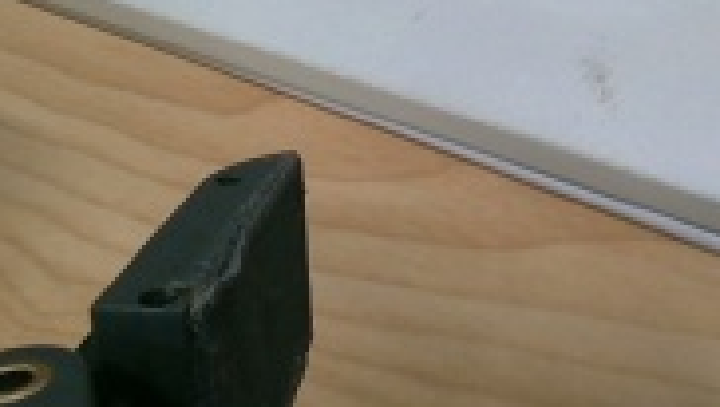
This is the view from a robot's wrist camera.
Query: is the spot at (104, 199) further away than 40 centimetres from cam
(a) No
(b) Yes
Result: a
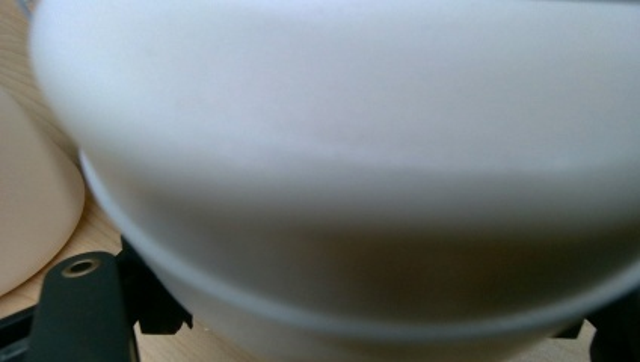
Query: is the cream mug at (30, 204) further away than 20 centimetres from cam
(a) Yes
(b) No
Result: b
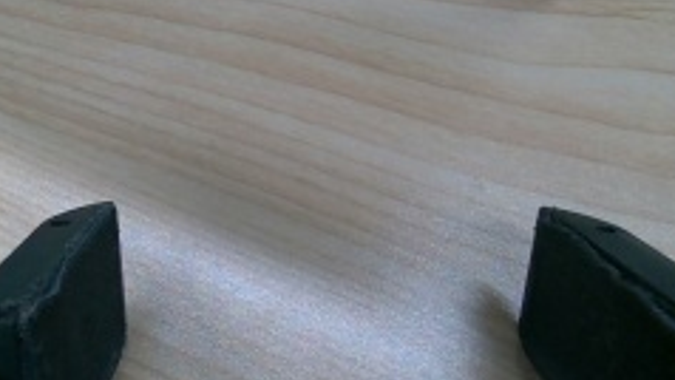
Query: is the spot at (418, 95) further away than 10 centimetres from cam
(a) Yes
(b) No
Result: a
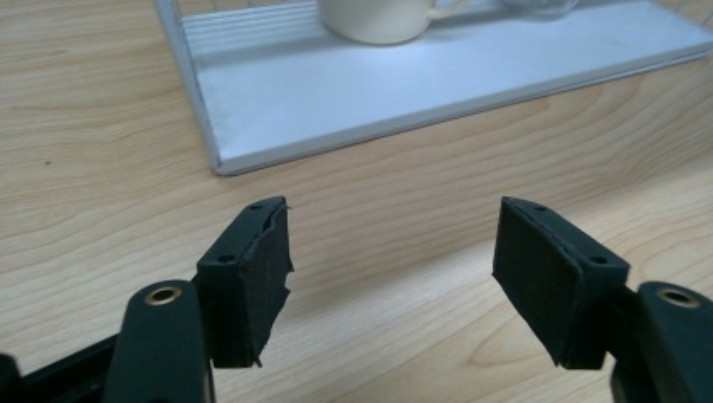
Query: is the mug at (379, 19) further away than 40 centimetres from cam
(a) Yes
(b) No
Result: b
